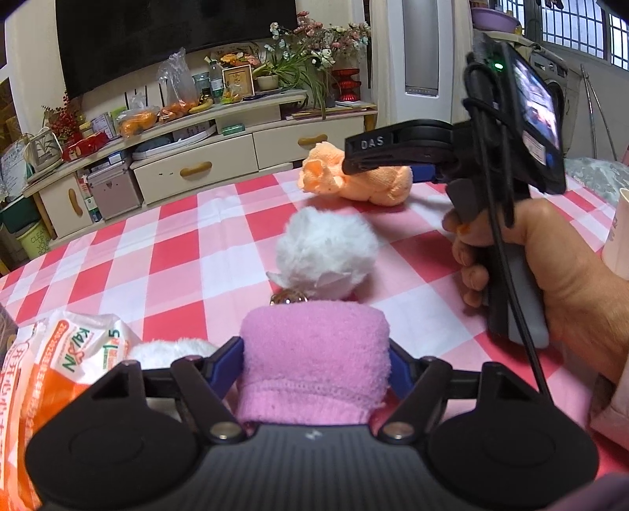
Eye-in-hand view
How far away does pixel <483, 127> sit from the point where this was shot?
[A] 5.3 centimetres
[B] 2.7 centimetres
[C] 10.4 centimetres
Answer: [C] 10.4 centimetres
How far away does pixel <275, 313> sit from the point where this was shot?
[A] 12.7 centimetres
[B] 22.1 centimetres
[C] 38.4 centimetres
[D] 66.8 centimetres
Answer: [A] 12.7 centimetres
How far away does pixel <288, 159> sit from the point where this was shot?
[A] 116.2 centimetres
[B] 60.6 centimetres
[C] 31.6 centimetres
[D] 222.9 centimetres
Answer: [A] 116.2 centimetres
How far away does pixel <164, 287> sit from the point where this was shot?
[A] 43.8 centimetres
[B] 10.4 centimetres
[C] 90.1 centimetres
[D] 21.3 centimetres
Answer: [D] 21.3 centimetres
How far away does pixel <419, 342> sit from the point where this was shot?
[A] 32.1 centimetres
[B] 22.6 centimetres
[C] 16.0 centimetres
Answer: [C] 16.0 centimetres
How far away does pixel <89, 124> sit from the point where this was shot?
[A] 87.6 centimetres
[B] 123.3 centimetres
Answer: [A] 87.6 centimetres
